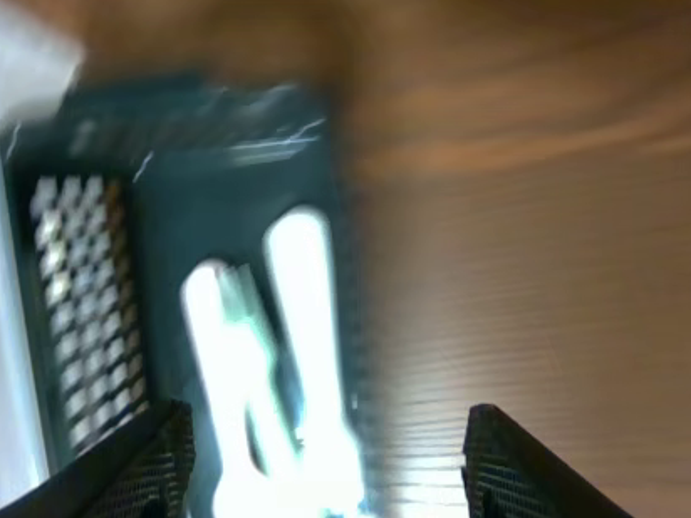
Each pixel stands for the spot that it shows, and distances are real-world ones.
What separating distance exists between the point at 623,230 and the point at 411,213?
0.321 ft

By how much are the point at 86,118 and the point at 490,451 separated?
17.1 centimetres

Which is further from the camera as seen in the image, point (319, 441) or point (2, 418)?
point (2, 418)

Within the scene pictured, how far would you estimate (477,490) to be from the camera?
0.090 meters

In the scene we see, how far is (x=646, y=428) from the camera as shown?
10.60 inches

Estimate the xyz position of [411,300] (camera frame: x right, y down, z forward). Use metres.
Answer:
(0.032, 0.021, 0.272)

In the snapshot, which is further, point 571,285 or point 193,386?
point 193,386

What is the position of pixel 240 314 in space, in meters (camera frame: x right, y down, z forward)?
(-0.054, 0.028, 0.277)

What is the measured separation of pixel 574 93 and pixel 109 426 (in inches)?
10.20

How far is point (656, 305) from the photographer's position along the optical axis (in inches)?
10.25

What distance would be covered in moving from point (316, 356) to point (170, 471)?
0.625ft

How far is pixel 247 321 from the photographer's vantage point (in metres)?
0.277

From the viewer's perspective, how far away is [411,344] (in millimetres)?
275

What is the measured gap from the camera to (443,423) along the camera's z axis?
0.916ft

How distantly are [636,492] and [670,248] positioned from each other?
12.1 centimetres

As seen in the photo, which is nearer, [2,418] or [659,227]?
[659,227]

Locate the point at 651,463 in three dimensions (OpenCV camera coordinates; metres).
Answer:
(0.149, 0.100, 0.271)

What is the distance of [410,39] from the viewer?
25.4 cm

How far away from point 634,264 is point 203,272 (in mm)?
208

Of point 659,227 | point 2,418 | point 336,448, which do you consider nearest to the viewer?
point 659,227

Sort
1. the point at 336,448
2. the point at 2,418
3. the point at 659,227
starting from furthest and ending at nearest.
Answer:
the point at 2,418
the point at 336,448
the point at 659,227

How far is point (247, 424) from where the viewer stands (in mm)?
285

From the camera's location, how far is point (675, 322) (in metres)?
0.261
